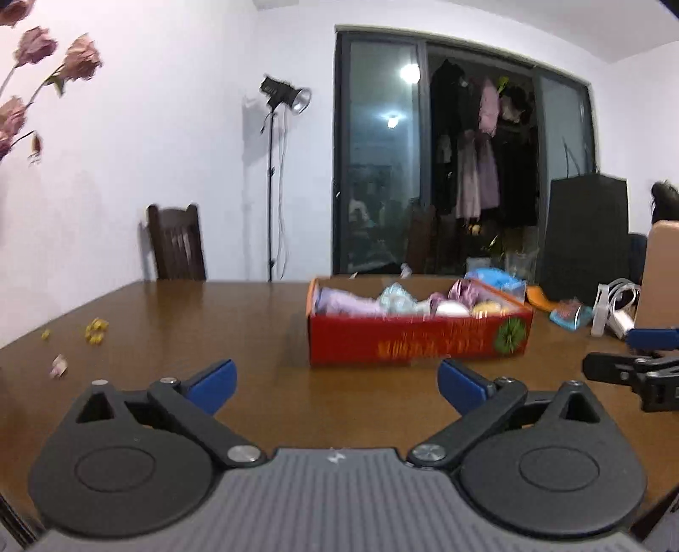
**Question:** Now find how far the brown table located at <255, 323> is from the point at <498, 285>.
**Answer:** 20.3 inches.

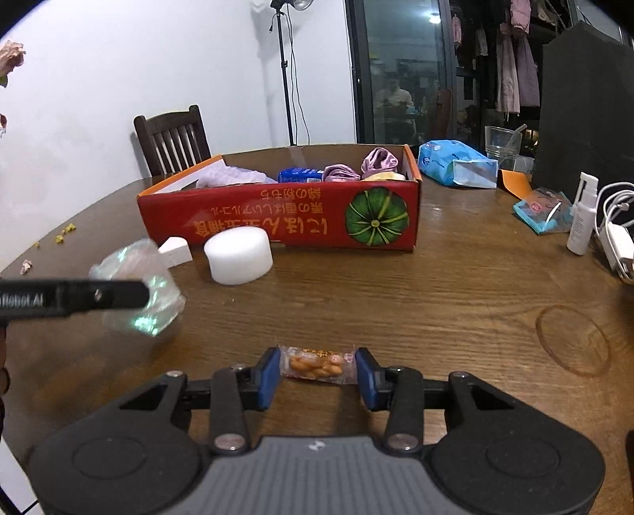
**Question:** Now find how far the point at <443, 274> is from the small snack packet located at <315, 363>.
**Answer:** 5.8 inches.

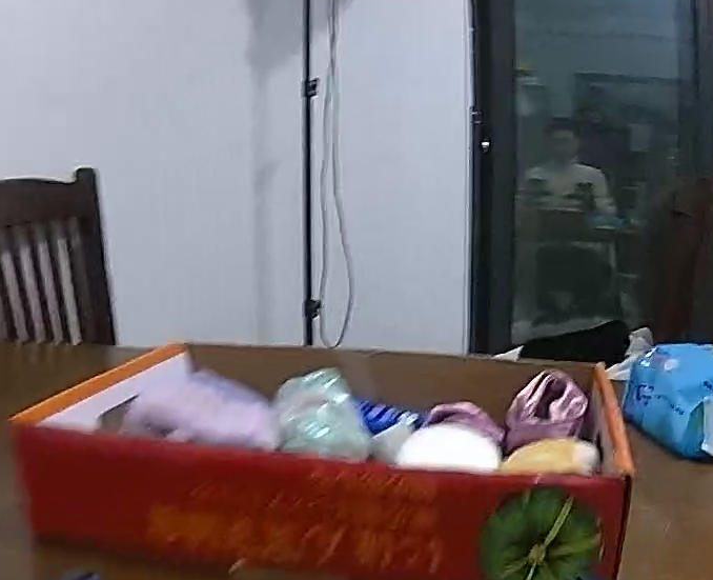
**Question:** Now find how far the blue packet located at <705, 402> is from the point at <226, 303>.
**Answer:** 63.8 inches.

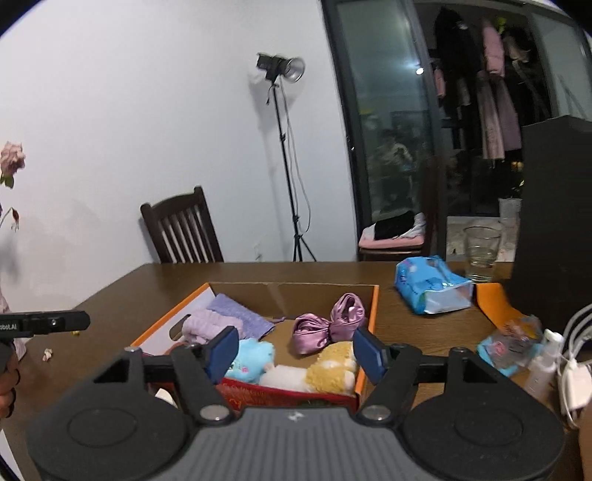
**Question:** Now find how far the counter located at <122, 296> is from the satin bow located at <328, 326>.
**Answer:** 25.7 inches.

